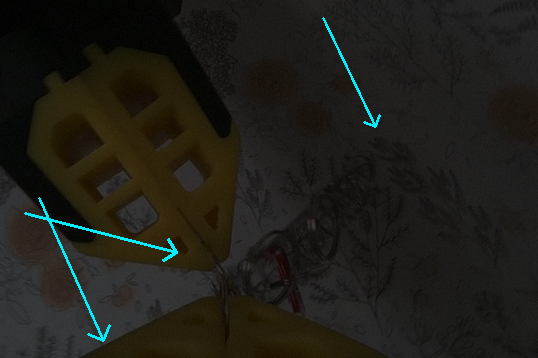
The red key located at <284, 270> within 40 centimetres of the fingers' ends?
yes
